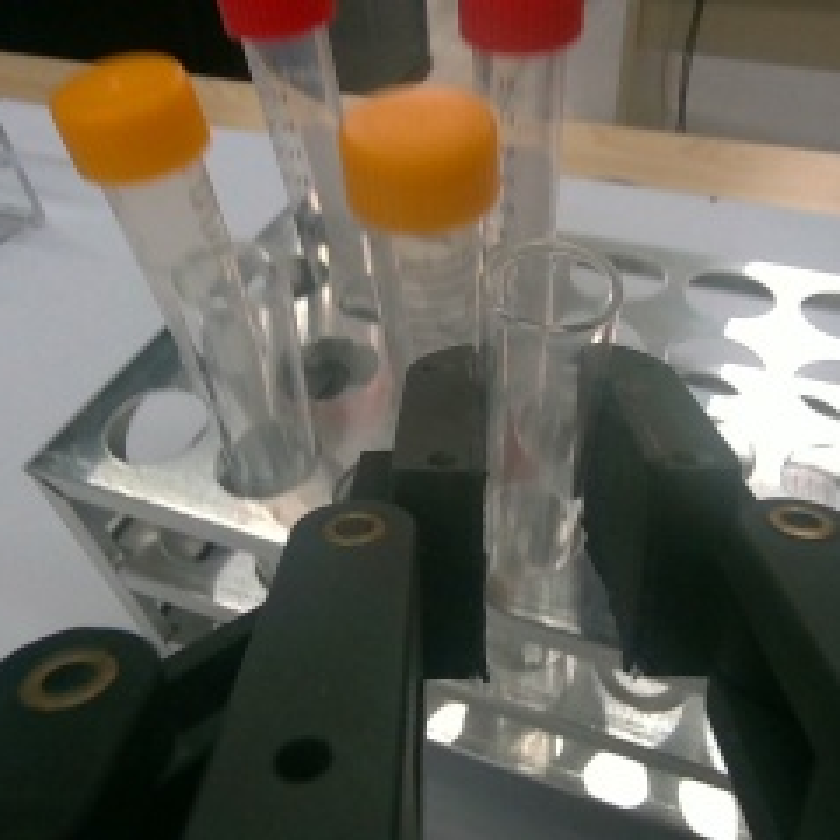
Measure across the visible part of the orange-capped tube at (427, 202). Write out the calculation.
Actual span ≈ 3.5 cm
Endpoints: (411, 90), (447, 343)
Span in pixels = √((447 − 411)² + (343 − 90)²) = 256 px
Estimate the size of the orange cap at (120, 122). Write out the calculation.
Actual span ≈ 2.0 cm
Endpoints: (68, 144), (195, 93)
Span in pixels = √((195 − 68)² + (144 − 93)²) = 137 px
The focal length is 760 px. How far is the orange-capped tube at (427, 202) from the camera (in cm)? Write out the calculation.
Depth = focal length × actual span ÷ span in pixels = 760 × 3.5 ÷ 256 = 10.4 cm
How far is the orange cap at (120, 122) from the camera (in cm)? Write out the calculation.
Depth = focal length × actual span ÷ span in pixels = 760 × 2.0 ÷ 137 = 11.1 cm
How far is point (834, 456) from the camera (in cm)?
12.7
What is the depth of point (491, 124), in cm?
10.0
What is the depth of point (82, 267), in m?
0.31
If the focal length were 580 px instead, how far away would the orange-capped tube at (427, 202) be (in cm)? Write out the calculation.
Depth = focal length × actual span ÷ span in pixels = 580 × 3.5 ÷ 256 = 7.9 cm
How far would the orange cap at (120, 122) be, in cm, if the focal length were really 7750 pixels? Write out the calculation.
Depth = focal length × actual span ÷ span in pixels = 7750 × 2.0 ÷ 137 = 113.1 cm
